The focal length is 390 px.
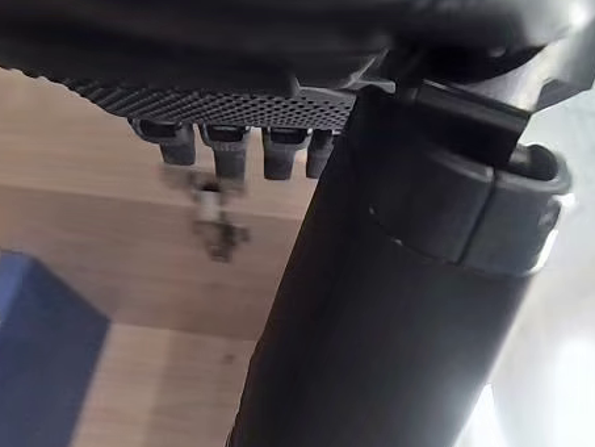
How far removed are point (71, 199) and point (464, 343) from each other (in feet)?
1.07

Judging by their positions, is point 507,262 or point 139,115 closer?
point 507,262

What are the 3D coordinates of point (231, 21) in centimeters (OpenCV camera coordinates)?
(-0.7, -2.2, 4.5)

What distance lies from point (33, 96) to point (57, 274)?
0.25m

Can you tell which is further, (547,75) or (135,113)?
(135,113)

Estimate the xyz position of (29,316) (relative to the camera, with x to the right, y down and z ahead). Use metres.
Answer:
(-0.282, 0.098, 0.406)

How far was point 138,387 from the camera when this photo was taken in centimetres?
55.6

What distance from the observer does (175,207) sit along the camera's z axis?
29.5 cm

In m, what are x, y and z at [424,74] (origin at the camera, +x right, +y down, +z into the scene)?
(0.017, -0.020, 0.053)

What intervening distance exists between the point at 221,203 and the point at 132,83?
0.726 ft

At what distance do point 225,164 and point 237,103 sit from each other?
99mm

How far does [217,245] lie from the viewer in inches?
12.89

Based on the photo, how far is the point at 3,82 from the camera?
0.773 ft

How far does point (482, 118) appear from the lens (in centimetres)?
4.8

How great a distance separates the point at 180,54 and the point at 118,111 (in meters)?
0.04

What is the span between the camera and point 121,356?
573mm

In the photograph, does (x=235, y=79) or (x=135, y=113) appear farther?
(x=135, y=113)

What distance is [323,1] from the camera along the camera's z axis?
0.139 feet

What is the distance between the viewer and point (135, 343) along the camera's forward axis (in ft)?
1.91

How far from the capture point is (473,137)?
1.89 inches
